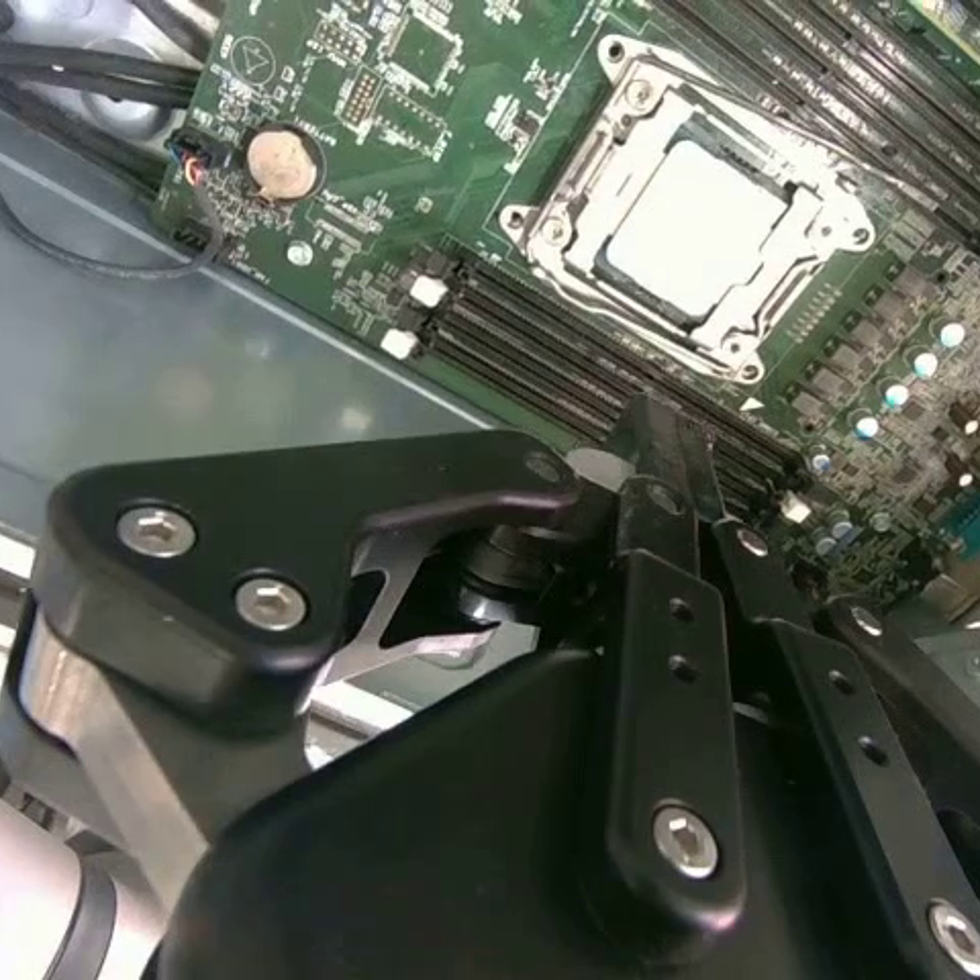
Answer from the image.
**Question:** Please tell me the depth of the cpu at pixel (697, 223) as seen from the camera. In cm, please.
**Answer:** Approx. 24.9 cm.

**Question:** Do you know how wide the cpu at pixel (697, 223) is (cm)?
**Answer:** Approx. 4.2 cm.

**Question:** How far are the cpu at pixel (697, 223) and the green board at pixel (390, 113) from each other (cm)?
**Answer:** Approx. 9.7 cm.

